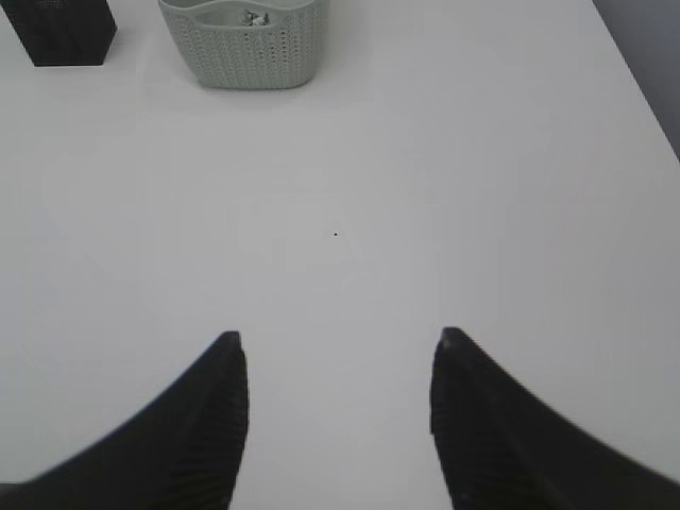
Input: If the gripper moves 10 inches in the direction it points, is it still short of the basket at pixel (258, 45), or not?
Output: Yes.
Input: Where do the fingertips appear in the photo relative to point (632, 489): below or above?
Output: In the photo, the fingertips are above point (632, 489).
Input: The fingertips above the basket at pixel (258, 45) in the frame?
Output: No.
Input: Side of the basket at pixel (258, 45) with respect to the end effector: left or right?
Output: Going by the photo, left.
